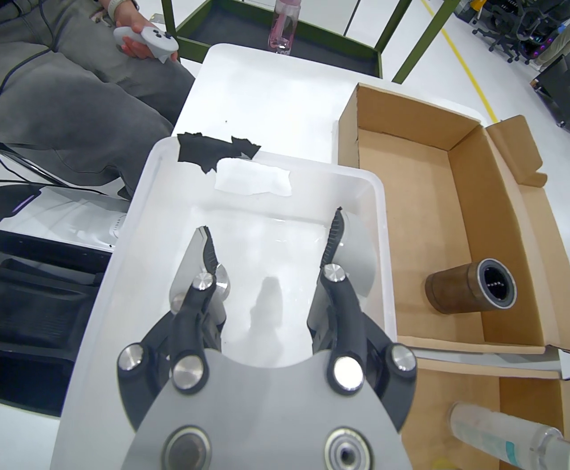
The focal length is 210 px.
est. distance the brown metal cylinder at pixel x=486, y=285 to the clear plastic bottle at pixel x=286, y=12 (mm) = 785
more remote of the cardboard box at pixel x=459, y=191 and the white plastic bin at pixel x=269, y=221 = cardboard box
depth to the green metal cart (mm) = 726
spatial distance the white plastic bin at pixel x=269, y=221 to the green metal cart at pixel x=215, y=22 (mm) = 897
